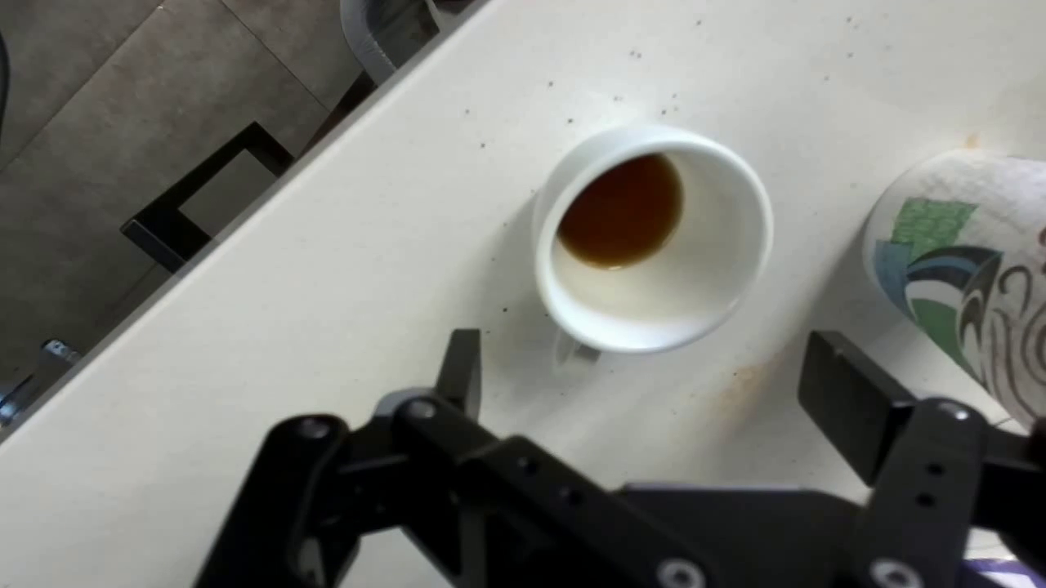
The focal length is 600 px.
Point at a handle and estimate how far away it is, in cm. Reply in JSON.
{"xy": [575, 356], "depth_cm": 22.7}
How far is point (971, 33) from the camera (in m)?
0.190
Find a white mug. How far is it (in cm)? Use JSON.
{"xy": [637, 309], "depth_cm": 18.2}
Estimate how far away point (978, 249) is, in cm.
17.0
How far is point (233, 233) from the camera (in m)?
0.188
